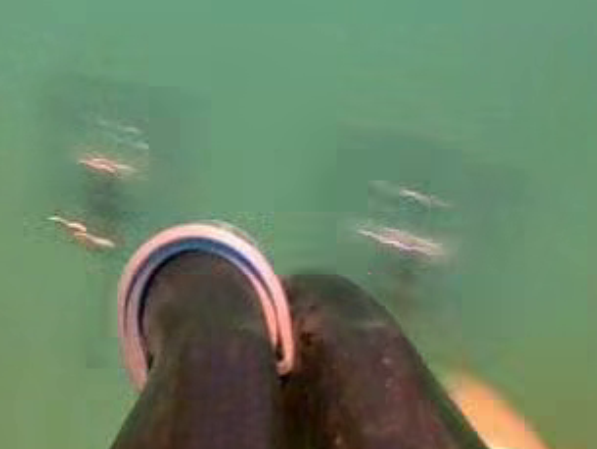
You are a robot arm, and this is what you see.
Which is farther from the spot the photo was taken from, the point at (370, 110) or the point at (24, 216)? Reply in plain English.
The point at (24, 216), it's more distant.
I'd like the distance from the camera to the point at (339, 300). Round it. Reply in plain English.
That's 9 centimetres.
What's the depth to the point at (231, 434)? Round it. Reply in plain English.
Roughly 6 centimetres.
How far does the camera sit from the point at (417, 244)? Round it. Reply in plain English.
19 centimetres or so.
